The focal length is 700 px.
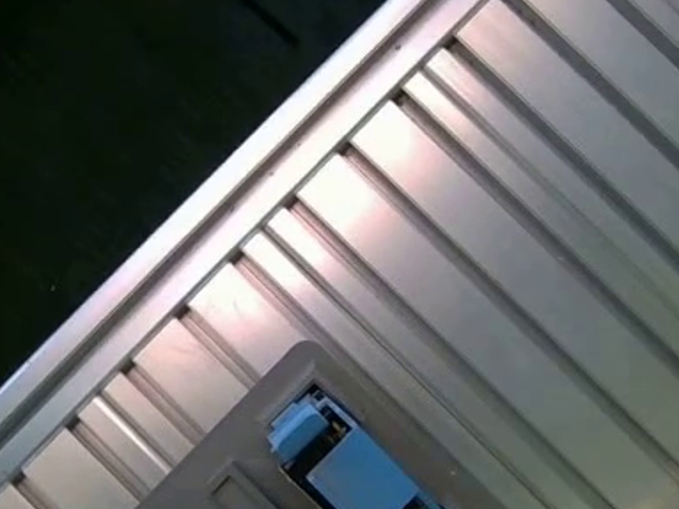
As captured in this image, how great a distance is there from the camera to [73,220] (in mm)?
1166

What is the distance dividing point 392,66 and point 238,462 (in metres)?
0.22

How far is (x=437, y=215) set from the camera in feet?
1.21

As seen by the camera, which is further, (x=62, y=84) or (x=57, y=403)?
(x=62, y=84)

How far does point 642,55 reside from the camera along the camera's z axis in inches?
15.14

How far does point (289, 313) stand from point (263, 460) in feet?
0.25

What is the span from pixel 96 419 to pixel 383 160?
0.652 ft

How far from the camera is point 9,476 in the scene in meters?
0.34

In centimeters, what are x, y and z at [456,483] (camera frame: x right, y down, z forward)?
(5.9, 11.5, 34.6)

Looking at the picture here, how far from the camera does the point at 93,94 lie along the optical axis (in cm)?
120.4

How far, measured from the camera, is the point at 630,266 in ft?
1.21

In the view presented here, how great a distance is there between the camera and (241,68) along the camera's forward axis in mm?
1219

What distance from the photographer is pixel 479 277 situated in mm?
366

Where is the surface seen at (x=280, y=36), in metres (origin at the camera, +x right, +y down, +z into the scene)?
(-0.101, -0.368, 1.232)

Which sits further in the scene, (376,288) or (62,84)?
(62,84)

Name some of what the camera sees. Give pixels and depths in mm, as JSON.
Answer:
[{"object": "dark floor", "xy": [15, 107], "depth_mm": 1196}]

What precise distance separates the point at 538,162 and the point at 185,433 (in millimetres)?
230
